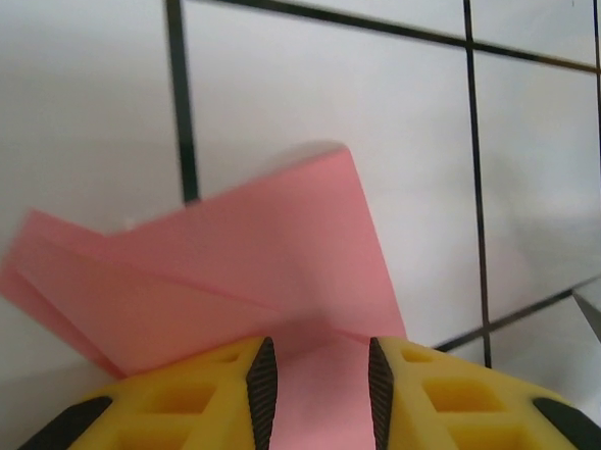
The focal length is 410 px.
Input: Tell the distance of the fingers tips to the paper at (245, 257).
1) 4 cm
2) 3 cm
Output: 2) 3 cm
